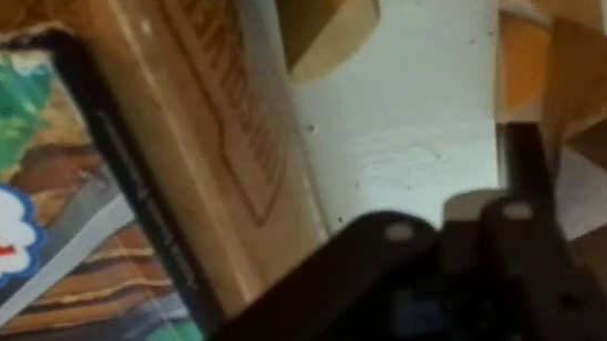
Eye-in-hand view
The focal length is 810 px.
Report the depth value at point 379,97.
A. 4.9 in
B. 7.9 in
B
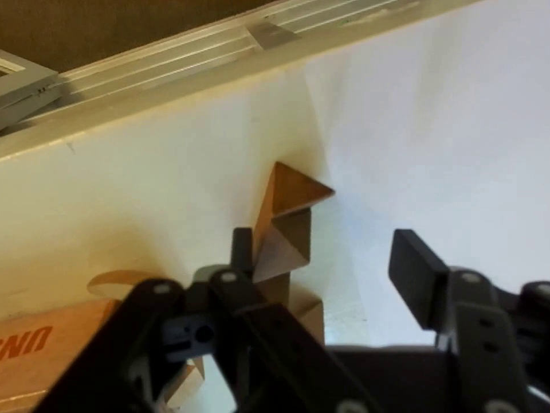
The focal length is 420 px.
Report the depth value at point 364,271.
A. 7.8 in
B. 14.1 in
A
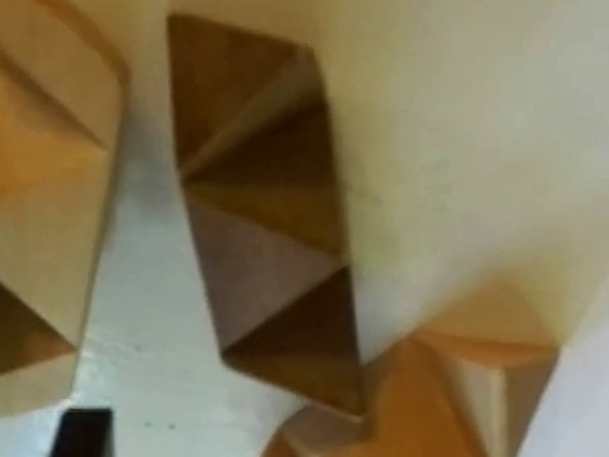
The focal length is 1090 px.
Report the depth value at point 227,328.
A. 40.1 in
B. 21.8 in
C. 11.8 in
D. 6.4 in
D
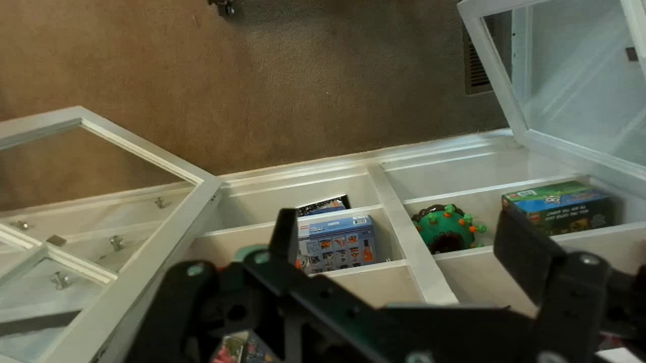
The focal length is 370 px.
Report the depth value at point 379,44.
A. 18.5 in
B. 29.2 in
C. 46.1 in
C
